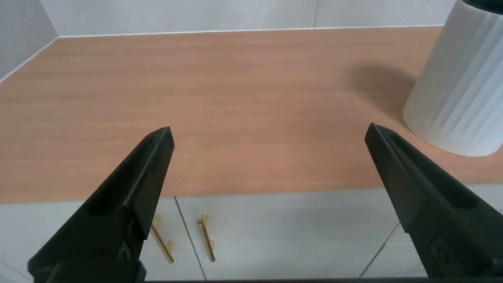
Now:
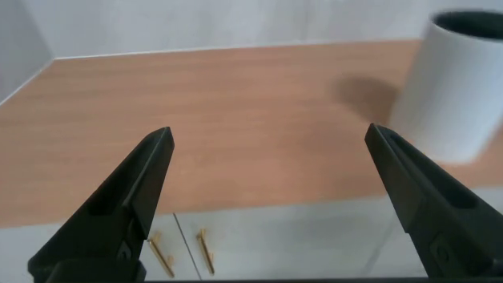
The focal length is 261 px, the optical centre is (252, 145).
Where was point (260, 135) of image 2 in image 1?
[267, 121]
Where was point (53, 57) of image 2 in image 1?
[57, 35]
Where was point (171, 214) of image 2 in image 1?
[171, 198]
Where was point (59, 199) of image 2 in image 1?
[58, 178]
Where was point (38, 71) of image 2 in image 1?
[41, 49]
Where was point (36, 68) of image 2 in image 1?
[40, 46]
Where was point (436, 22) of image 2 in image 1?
[464, 1]
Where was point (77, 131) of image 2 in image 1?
[78, 110]
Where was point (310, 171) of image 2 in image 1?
[318, 159]
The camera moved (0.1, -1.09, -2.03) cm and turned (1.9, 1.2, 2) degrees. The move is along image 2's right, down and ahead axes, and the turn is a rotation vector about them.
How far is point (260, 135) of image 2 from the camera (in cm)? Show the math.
Same point in image 1: (267, 121)
Lens distortion: small
With the camera's turn undone = (267, 121) rotated by (-1.9, -1.2, -2) degrees = (261, 129)
Shift in y = 129 - 135 = -6 px, too small to triangulate
Depth by eye ≈ 50.3 cm
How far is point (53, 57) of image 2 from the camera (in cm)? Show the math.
Same point in image 1: (57, 35)
Lens distortion: small
With the camera's turn undone = (57, 35) rotated by (-1.9, -1.2, -2) degrees = (47, 50)
Shift in y = 50 - 57 = -7 px, too small to triangulate
Depth by eye ≈ 79.0 cm
